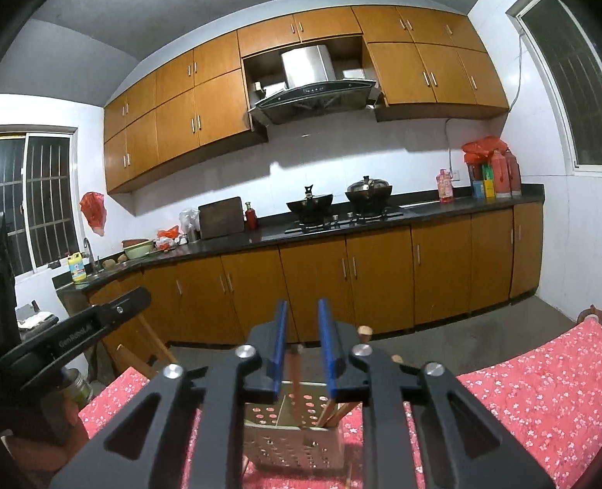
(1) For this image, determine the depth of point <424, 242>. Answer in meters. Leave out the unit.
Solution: 1.235
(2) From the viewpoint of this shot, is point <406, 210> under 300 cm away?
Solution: Yes
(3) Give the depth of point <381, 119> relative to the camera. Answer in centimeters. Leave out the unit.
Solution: 158.9
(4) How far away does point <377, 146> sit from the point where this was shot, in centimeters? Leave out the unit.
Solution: 168.8
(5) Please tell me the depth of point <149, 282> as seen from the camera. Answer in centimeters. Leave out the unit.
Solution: 156.8
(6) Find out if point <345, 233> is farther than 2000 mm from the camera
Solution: No
